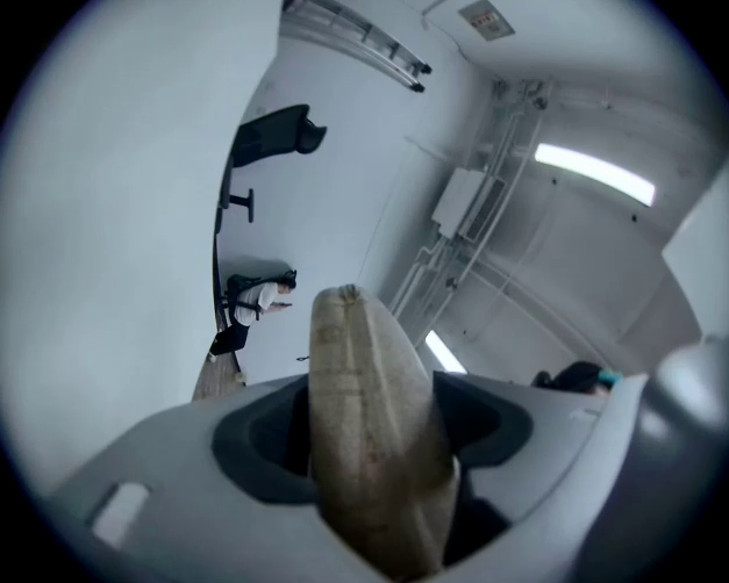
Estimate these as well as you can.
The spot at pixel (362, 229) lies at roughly 7ft from the camera.
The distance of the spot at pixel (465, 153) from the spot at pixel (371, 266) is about 7ft.
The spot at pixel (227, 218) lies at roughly 5ft from the camera.
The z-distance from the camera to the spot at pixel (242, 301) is 5ft.
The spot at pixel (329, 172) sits 6ft from the camera.
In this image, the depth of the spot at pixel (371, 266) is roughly 9ft.
